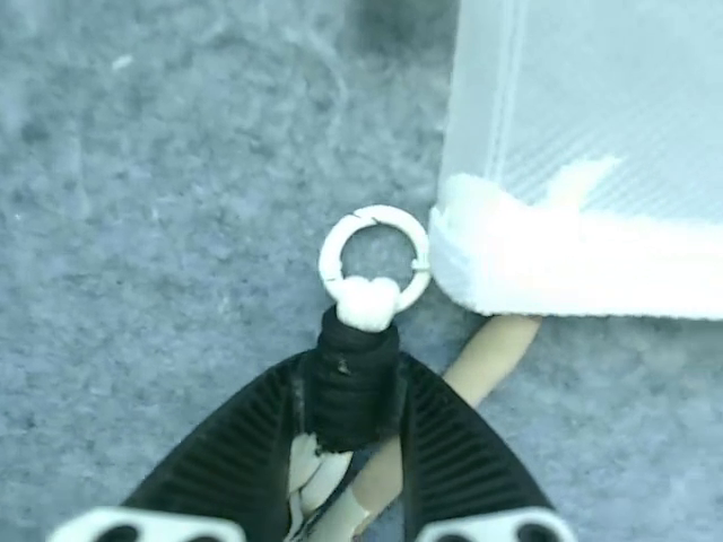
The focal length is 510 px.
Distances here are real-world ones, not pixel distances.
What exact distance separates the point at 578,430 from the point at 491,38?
0.10m

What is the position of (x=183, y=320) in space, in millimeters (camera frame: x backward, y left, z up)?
(-112, 42, -11)

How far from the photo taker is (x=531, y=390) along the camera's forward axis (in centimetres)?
12.3

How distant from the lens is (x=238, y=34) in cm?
8.7

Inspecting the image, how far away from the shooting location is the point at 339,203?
101 mm

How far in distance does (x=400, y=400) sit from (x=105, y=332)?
2.63 inches

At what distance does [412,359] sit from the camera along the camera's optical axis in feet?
0.38

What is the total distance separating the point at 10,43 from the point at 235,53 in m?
0.04

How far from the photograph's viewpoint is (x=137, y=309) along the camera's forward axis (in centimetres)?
11.1

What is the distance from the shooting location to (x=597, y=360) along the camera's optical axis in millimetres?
119

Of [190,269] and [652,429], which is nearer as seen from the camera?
[190,269]

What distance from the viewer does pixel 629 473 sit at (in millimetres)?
135

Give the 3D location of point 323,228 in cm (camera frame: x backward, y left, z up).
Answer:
(-10.3, 1.0, 0.9)

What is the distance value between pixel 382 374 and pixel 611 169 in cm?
6.1

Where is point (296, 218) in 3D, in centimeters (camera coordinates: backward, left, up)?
(-10.2, 1.6, 1.1)

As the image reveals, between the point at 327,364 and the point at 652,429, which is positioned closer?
the point at 327,364

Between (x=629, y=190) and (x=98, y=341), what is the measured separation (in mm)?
117

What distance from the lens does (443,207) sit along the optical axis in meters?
0.10

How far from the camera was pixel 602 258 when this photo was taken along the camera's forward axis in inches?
3.94

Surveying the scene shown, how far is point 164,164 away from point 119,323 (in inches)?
1.53
